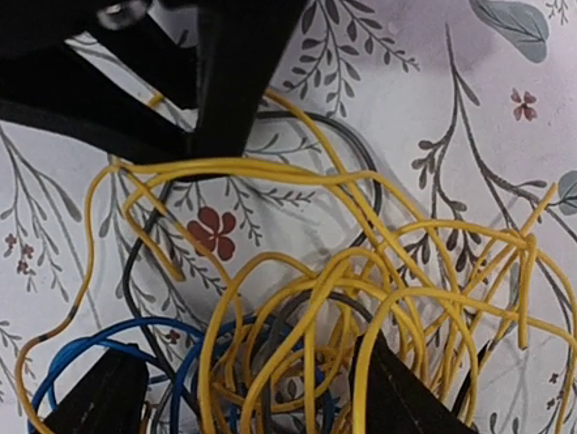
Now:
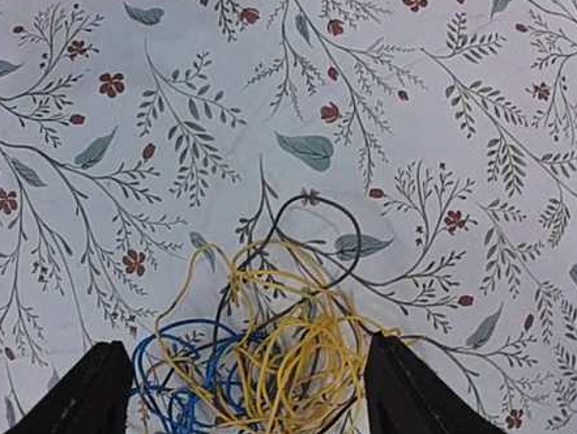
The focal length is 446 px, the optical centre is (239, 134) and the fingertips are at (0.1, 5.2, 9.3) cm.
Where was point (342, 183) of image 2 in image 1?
[564, 86]
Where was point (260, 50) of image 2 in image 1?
out of view
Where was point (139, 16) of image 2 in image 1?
out of view
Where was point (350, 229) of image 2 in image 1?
[576, 163]
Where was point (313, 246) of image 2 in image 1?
[529, 191]
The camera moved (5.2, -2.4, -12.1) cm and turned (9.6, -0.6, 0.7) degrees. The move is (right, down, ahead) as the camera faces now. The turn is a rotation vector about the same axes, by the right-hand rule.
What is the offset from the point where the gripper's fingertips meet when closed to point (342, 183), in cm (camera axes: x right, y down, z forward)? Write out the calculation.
Same point in image 1: (564, 86)
Lens distortion: too large to triangulate
Depth by eye ≈ 24.1 cm
Right of the camera = (x − centre x) × depth / focal length = (342 − 239) × 24.1 / 446 = 5.6 cm
Down from the camera = (y − centre y) × depth / focal length = (183 − 134) × 24.1 / 446 = 2.6 cm
Offset = (right, down, depth) − fingertips = (5.6, 2.6, 24.1) − (0.1, 5.2, 9.3) = (5.5, -2.6, 14.8) cm
Would the fingertips close on that exact spot? no
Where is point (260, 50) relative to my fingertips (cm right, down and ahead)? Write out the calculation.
Same point in image 1: out of view, so can't triangulate
Depth by eye ≈ 26.2 cm
Right of the camera = (x − centre x) × depth / focal length = (260 − 239) × 26.2 / 446 = 1.2 cm
Down from the camera = (y − centre y) × depth / focal length = (50 − 134) × 26.2 / 446 = -4.9 cm
Offset = (right, down, depth) − fingertips = (1.2, -4.9, 26.2) − (0.1, 5.2, 9.3) = (1.1, -10.1, 16.9) cm
Would the fingertips close on that exact spot? no
